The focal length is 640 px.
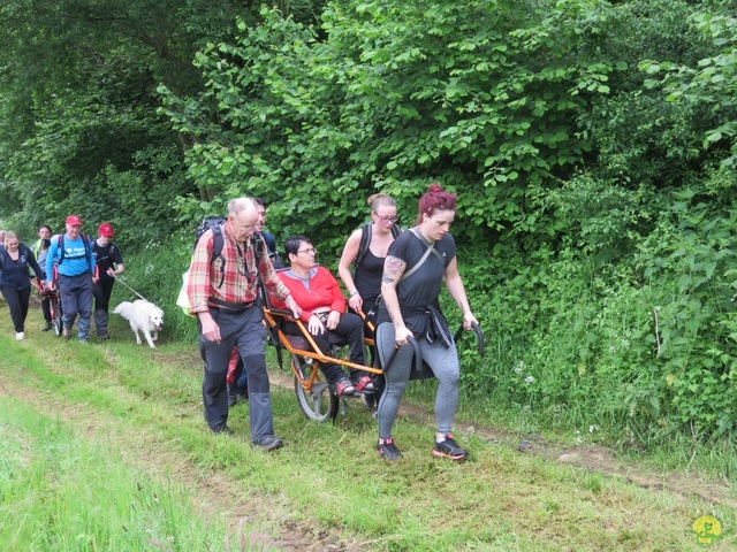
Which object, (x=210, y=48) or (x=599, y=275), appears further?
(x=210, y=48)

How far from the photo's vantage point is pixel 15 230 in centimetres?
2444

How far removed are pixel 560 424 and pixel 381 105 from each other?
393 centimetres

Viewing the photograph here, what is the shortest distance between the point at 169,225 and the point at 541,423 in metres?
9.65

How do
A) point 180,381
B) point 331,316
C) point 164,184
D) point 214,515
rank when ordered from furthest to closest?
point 164,184 → point 180,381 → point 331,316 → point 214,515

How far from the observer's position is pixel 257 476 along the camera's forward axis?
4.72 metres

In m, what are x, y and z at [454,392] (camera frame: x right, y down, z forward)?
(0.65, 0.88, 4.86)

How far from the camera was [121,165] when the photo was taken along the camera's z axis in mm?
16125

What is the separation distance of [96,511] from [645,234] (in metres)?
5.31

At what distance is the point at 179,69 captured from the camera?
12.7 m

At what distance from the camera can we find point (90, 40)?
12.5m

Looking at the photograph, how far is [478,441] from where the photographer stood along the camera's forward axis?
5.31 metres

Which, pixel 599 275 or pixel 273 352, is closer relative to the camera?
pixel 599 275

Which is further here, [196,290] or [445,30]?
[445,30]

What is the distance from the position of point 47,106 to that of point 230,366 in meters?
11.7

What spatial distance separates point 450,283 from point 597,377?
5.52ft

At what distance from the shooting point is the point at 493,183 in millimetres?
6453

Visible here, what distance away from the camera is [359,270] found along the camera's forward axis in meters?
5.98

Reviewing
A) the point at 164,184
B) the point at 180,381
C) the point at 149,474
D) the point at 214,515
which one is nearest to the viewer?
the point at 214,515

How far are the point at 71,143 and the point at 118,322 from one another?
17.4ft

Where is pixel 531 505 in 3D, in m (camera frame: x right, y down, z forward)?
(1.03, 1.46, 4.09)

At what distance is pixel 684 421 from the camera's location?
4.93 m

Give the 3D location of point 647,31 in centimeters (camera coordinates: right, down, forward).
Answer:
(282, -247, 652)
